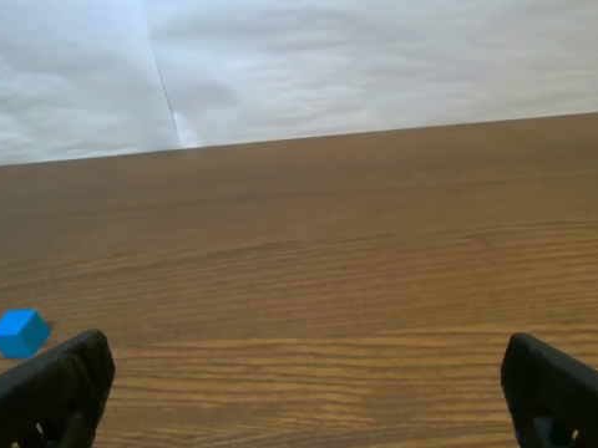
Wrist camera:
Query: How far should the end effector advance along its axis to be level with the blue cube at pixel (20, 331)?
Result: 160 mm more.
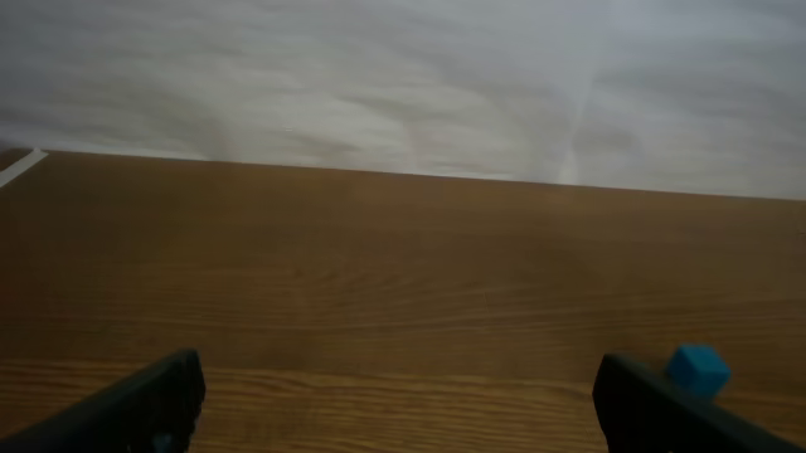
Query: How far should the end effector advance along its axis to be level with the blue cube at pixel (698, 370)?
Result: 163 mm more.
